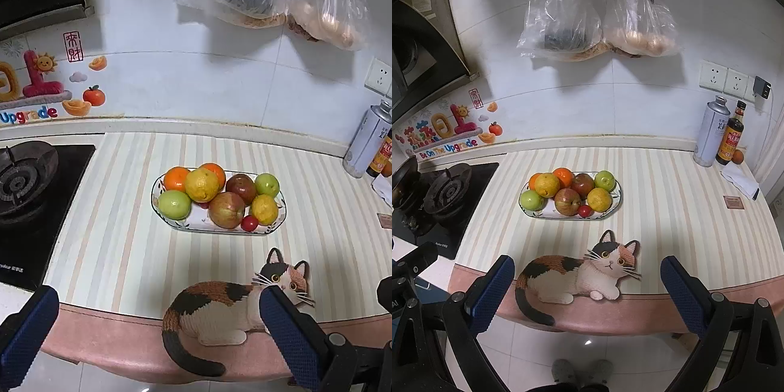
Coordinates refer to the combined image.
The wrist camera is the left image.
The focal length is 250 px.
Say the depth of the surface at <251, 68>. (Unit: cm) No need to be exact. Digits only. 51
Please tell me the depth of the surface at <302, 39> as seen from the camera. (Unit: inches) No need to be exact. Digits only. 17
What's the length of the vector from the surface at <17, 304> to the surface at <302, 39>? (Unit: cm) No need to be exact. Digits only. 80
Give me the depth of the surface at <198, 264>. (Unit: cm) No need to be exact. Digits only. 42
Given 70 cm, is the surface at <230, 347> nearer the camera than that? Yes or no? Yes.
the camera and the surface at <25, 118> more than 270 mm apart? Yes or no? Yes.
